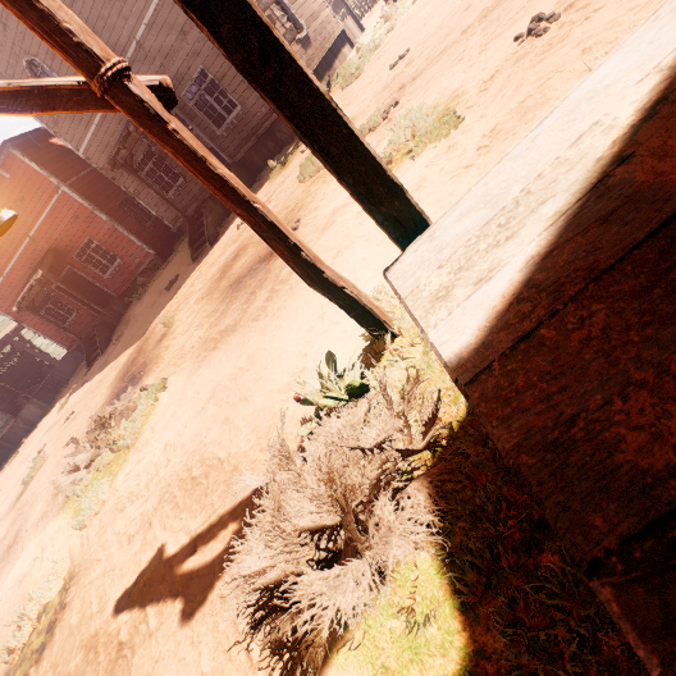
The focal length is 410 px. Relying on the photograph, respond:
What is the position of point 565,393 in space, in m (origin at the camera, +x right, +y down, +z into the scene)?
(0.43, 0.11, 0.75)

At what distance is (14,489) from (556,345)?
52.9 feet

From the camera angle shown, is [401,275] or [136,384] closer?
[401,275]

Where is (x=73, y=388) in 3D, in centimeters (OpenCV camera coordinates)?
(-1144, 226, 1839)

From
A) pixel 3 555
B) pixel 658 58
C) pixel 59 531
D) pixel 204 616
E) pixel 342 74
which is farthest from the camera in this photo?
pixel 342 74

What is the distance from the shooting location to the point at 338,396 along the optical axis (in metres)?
2.39

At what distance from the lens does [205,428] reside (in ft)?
15.8

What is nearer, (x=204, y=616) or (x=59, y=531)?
(x=204, y=616)

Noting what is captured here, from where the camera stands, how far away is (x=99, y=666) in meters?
3.41

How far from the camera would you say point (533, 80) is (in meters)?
4.03

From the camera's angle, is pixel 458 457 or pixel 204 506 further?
pixel 204 506

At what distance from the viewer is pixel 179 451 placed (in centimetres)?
498

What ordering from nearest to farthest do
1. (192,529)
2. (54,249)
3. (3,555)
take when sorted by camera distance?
(192,529)
(3,555)
(54,249)

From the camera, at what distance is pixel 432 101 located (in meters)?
6.04

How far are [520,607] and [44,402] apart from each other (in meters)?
26.0

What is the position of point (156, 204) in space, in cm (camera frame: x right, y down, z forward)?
(-742, -548, 1757)

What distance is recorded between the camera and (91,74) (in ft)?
6.97

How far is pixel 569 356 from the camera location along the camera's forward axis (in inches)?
30.9

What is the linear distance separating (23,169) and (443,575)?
70.2 ft

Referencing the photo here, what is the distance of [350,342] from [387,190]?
84.1 inches

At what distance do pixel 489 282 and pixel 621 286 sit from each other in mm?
346

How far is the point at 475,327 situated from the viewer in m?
1.03

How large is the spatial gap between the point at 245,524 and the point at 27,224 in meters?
20.7
